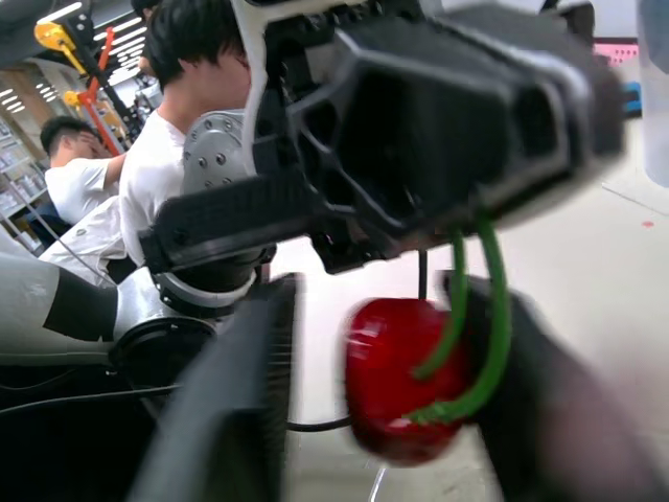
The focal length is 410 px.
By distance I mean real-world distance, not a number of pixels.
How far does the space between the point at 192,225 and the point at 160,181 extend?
0.799 m

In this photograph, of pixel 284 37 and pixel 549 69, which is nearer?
pixel 549 69

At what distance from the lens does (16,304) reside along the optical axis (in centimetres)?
24.2

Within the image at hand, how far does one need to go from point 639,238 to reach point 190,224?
39.8 cm

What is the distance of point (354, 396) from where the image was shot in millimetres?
72

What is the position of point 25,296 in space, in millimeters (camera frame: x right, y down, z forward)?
(-186, 27, 246)

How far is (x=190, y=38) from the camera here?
0.758 meters

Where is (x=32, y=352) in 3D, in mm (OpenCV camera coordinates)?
(-182, 61, 247)

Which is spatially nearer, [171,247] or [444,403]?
[444,403]

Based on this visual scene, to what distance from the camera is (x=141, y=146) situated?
0.864 meters

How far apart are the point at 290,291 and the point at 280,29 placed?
0.205 ft

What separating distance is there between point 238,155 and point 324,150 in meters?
0.136

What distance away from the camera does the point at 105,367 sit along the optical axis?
27.6cm

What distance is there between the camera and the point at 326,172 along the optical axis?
0.233 ft

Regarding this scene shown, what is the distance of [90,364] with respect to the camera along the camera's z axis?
26.9cm

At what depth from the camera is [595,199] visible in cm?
42.7

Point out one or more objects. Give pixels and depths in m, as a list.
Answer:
- cherry (402, 377): 0.070 m

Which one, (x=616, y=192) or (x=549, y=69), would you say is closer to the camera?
(x=549, y=69)
